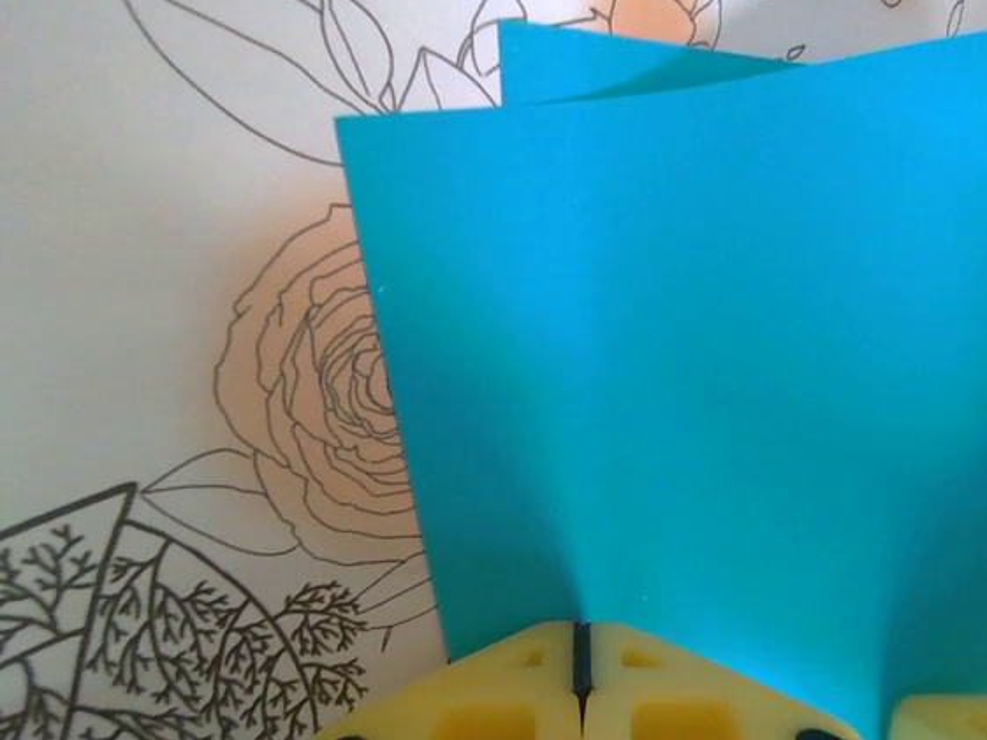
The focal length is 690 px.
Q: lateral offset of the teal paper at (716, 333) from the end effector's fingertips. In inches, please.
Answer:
right by 0.7
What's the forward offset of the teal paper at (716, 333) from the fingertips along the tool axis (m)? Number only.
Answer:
0.018
